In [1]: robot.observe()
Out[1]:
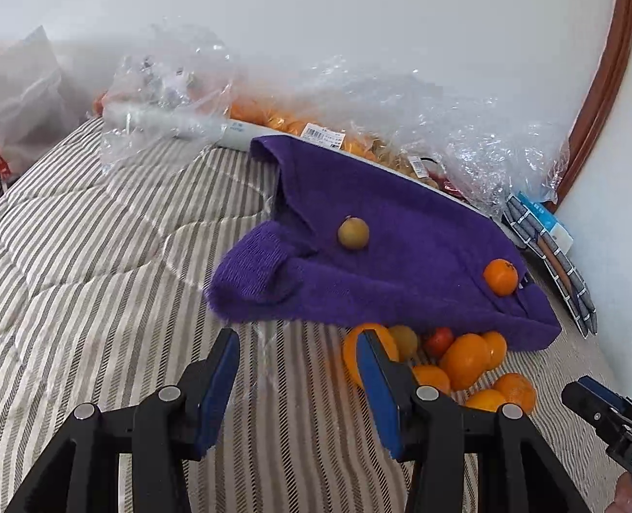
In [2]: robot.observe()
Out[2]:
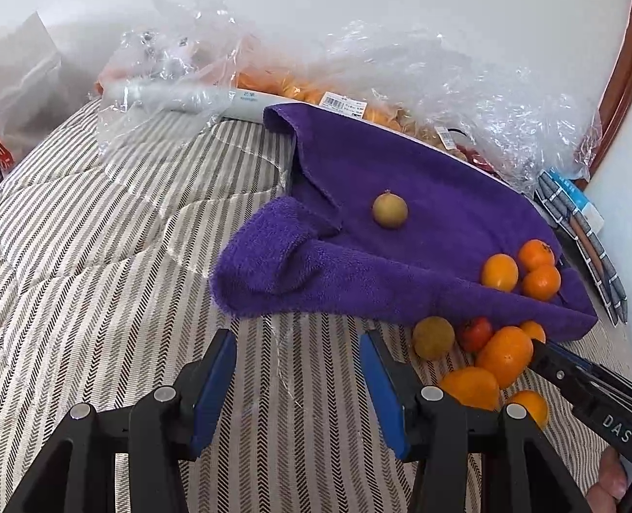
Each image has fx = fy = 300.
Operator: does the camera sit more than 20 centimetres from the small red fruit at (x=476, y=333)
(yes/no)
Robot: No.
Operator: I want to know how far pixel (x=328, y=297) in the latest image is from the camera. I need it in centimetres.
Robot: Roughly 15.5 centimetres.
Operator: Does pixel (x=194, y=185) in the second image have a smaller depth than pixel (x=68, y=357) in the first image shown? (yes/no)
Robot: No.
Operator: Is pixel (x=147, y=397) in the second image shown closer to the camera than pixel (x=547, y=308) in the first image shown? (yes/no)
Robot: Yes.
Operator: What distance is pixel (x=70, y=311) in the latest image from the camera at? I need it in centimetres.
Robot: Roughly 11.1 centimetres.
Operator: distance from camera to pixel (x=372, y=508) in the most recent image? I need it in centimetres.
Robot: Roughly 9.3 centimetres.
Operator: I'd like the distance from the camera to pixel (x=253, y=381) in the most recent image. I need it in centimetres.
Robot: Roughly 12.4 centimetres.
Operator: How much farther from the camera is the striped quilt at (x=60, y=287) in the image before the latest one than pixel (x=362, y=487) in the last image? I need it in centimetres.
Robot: 3.0 centimetres.
